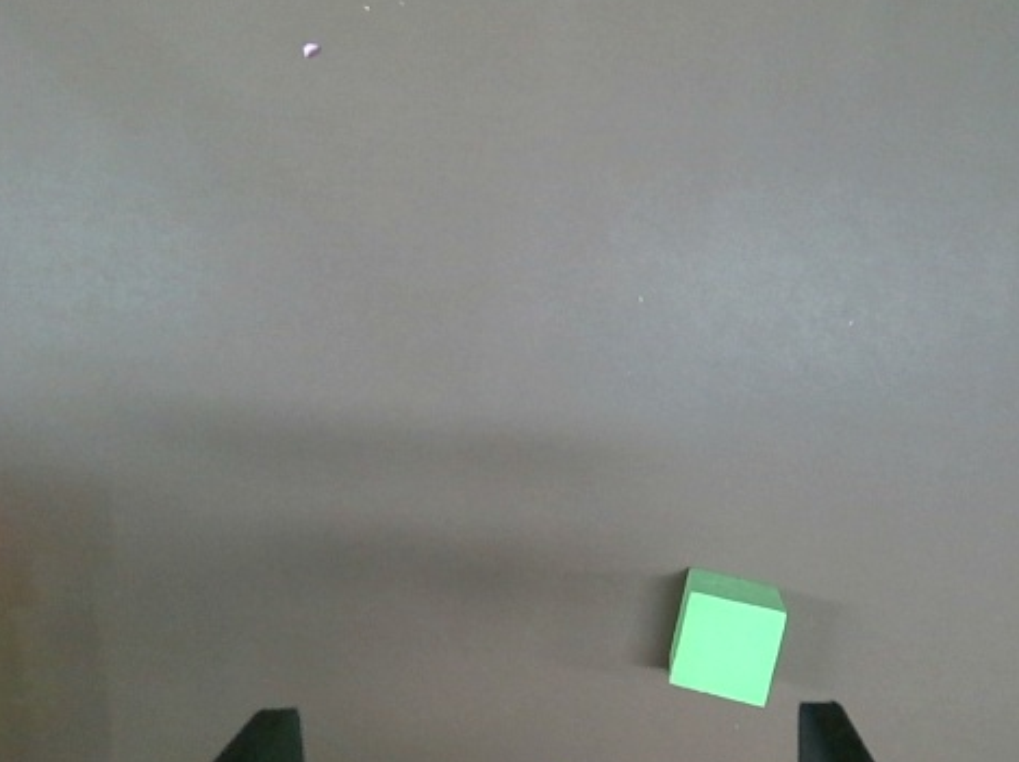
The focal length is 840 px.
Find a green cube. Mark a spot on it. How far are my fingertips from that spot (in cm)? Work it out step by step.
Where the fingertips would meet: at (553, 715), depth ≈ 16.4 cm
Green cube: at (728, 639), depth ≈ 50.7 cm
Forward = object depth - fingertip depth = 50.7 - 16.4 = 34.3 cm
Right of the fingertips ≈ 8.3 cm
Down from the fingertips ≈ 7.9 cm
Distance = √(forward² + right² + down²) = √(34.3² + 8.3² + 7.9²) = 36.2 cm
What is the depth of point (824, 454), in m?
0.553
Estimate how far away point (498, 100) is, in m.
0.544
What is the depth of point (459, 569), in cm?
56.6
